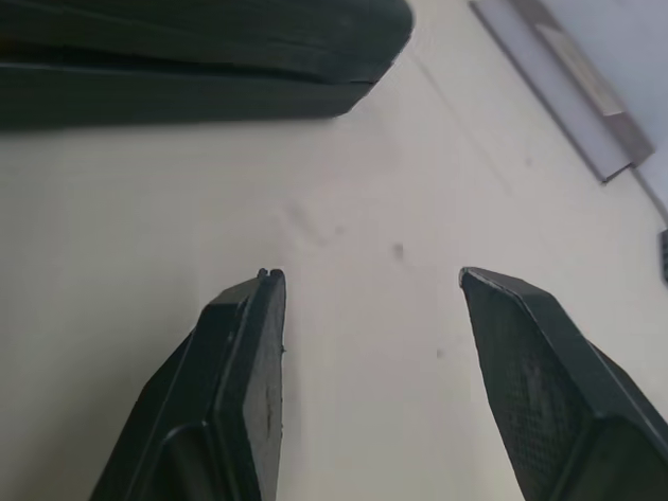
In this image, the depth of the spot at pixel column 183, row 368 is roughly 62 mm.
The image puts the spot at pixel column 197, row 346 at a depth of 64 mm.
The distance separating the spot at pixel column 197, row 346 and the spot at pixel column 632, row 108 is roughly 656 mm.
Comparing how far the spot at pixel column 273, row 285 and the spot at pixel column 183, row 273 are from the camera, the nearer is the spot at pixel column 273, row 285.
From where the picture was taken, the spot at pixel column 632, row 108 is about 536 mm away.
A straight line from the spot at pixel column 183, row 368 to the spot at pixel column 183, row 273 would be 71 mm long.
